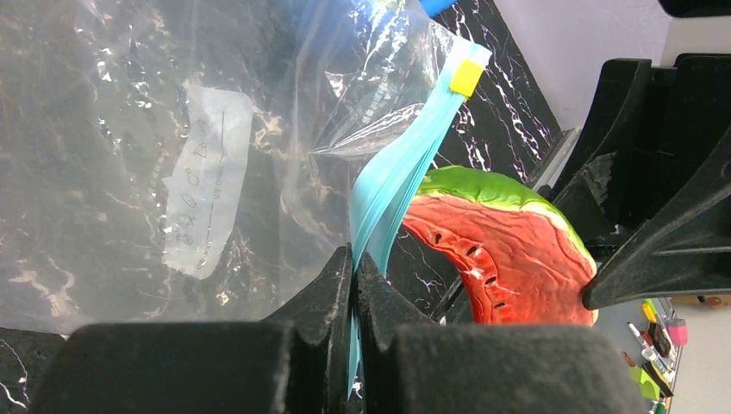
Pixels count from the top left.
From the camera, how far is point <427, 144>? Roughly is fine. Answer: 12 cm
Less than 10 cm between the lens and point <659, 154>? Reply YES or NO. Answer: NO
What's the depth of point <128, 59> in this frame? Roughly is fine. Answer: 30 cm
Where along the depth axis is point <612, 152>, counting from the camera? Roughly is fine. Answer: 21 cm
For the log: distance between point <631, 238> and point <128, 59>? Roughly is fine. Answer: 36 cm
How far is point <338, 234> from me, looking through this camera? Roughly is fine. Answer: 38 cm
